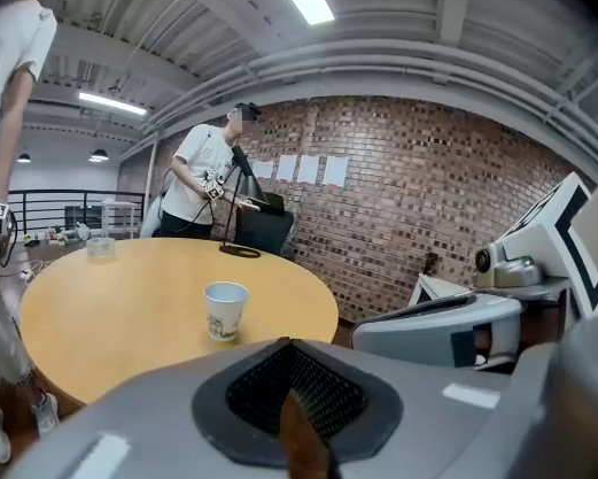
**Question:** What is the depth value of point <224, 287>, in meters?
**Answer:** 0.292 meters

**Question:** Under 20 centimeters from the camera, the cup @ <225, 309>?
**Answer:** no

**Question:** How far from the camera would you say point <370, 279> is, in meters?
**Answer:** 1.537 meters

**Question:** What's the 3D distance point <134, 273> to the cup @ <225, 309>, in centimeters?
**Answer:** 38.7 centimeters

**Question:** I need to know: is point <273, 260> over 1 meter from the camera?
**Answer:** no

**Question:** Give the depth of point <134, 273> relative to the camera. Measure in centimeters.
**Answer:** 38.0 centimeters

